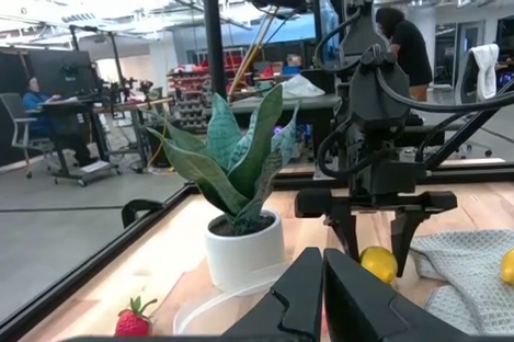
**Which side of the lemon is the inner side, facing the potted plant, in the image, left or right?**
left

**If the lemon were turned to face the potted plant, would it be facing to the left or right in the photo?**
left

